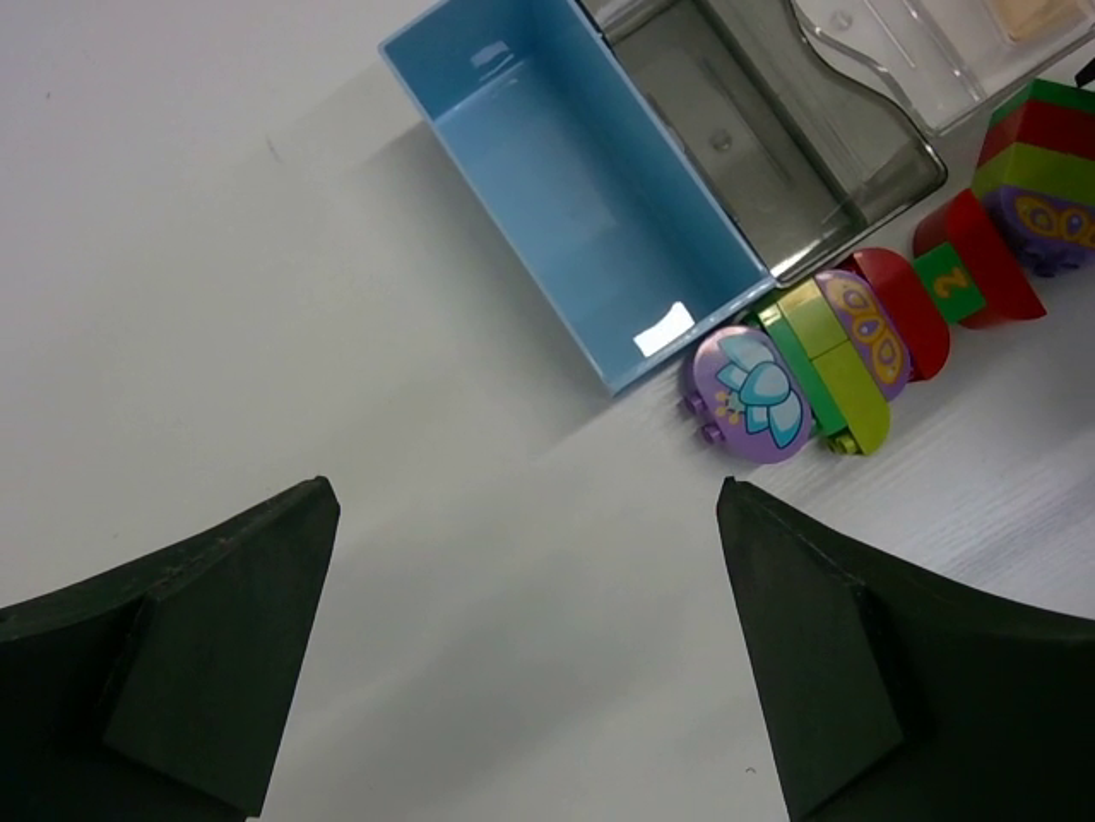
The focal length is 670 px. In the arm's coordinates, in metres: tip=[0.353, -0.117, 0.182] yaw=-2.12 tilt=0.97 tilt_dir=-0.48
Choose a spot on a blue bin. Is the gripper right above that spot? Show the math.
Blue bin: at (621, 235)
Going straight down, the gripper lands at: (574, 484)
Error right in the picture ≈ 0.025 m
Error up in the picture ≈ 0.118 m
Picture right, in the arm's axes = (cos(yaw), sin(yaw)) = (cos(-2.12), sin(-2.12)) = (-0.522, -0.853)
Picture up, in the arm's axes = (-sin(yaw), cos(yaw)) = (0.853, -0.522)
Move = error right × picture right + error up × picture up = 0.025 × (-0.522, -0.853) + 0.118 × (0.853, -0.522) = (0.088, -0.083) m
New position = tip + move = (0.353, -0.117) + (0.088, -0.083) = (0.441, -0.200) m
Distance to move = √(0.088² + (-0.083)²) = 0.121 m
Lined up (within 0.02 m)? 0.121 ≥ 0.02, so no
